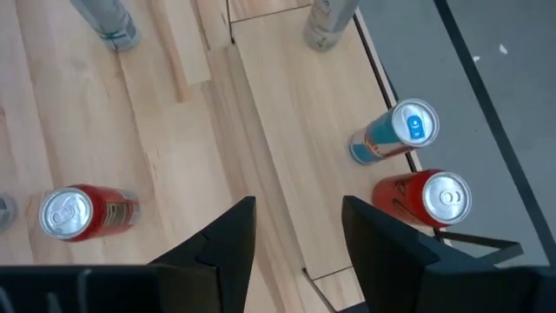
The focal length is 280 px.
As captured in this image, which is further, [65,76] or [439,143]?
[439,143]

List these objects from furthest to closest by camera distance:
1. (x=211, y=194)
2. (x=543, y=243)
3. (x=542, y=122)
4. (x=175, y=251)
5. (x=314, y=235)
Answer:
(x=542, y=122) > (x=543, y=243) > (x=211, y=194) > (x=314, y=235) > (x=175, y=251)

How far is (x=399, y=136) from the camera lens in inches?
11.53

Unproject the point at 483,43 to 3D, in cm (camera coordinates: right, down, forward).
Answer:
(111.2, -62.0, 149.5)

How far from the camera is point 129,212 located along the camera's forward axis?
388mm

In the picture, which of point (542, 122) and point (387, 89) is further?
point (542, 122)

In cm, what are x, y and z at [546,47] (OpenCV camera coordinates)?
(146.8, -60.5, 152.2)

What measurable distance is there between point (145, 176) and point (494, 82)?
1.748 metres

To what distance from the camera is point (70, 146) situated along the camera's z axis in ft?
1.422

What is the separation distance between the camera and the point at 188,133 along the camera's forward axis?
0.452m

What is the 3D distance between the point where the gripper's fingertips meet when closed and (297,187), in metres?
0.300

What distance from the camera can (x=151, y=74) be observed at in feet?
1.519

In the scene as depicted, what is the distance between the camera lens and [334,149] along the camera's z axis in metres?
0.421

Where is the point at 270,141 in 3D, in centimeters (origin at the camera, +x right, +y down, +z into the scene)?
(-0.8, -2.6, 41.6)

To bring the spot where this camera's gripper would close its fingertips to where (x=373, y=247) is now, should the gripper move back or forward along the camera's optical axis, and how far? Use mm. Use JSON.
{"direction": "back", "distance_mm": 28}

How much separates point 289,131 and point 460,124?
1.336m

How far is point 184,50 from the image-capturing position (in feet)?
1.558

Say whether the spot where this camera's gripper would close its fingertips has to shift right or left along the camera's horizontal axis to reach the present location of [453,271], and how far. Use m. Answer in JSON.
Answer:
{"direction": "right", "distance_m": 0.023}

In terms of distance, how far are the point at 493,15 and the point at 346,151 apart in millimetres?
1739

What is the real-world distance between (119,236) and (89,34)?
337 mm

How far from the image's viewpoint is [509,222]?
1339mm

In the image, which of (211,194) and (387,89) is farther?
(387,89)

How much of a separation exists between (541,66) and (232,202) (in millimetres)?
1917

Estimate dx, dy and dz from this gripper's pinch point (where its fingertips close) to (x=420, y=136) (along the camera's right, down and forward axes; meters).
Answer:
(0.139, -0.041, 0.182)

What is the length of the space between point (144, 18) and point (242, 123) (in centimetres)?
24.9

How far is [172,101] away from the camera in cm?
45.9

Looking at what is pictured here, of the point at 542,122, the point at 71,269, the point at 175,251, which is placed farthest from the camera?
the point at 542,122
